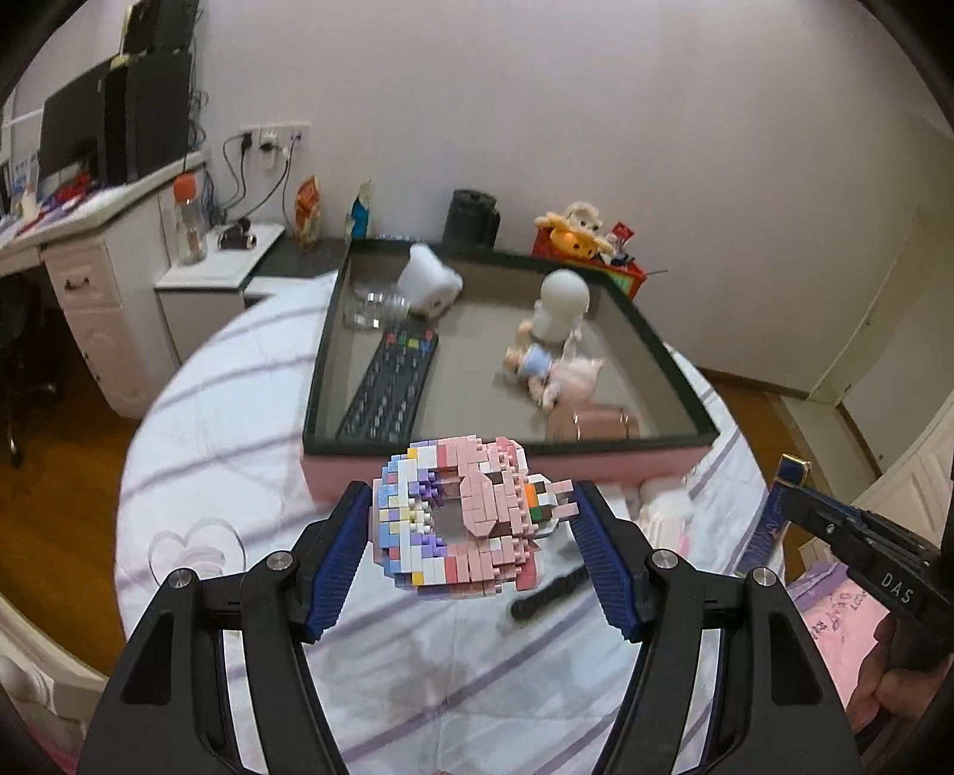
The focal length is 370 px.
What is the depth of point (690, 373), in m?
0.38
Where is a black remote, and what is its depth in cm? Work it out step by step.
Pixel: (386, 402)
Edge pixels: (362, 378), (421, 394)
Size in pixels = sqrt((421 - 362)^2 + (394 - 378)^2) = 61 px
Real size: about 4.2 cm
Depth = focal length * real size / size in pixels = 370 * 4.2 / 61 = 25.5 cm
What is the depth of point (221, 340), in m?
0.27
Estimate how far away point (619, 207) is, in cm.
108.0
